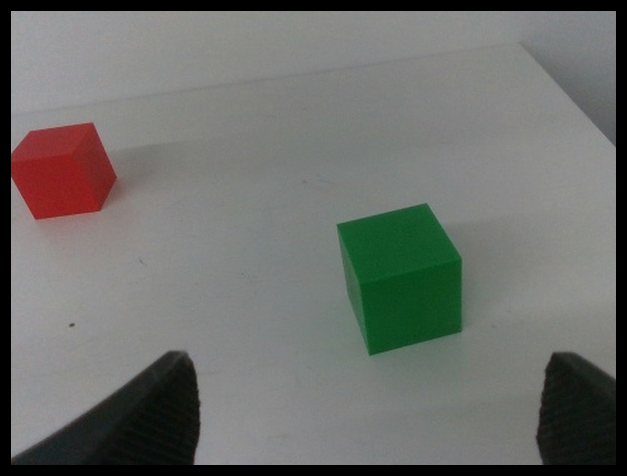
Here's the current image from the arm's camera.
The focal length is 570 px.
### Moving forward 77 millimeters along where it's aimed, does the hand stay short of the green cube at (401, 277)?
Yes

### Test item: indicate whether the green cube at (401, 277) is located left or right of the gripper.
Right

